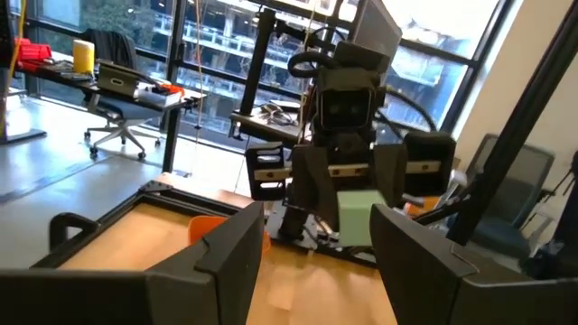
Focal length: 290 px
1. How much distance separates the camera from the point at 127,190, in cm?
221.6 cm
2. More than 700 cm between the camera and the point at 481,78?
No
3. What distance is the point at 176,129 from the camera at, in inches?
85.7 in
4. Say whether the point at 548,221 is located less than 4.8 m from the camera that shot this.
Yes
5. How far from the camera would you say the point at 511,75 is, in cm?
282.9 cm
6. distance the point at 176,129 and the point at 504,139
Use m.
2.065 m
